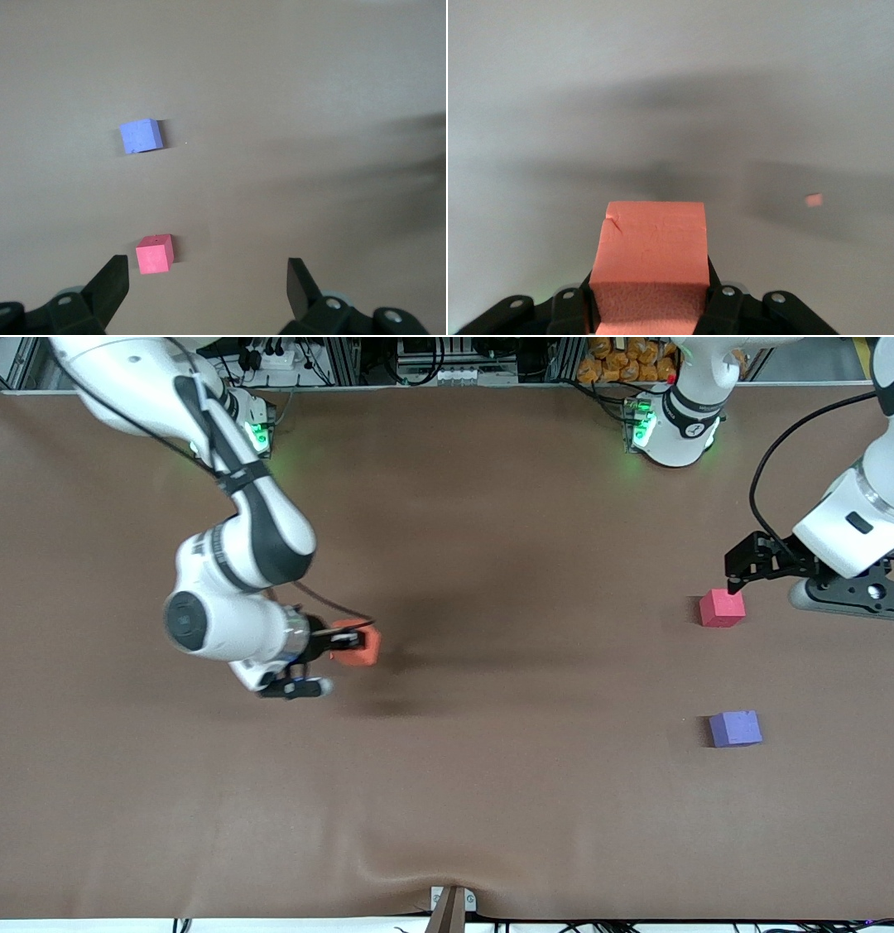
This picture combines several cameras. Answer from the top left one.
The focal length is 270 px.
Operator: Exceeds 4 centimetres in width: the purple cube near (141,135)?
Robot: Yes
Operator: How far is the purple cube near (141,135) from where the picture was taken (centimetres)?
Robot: About 52.3 centimetres
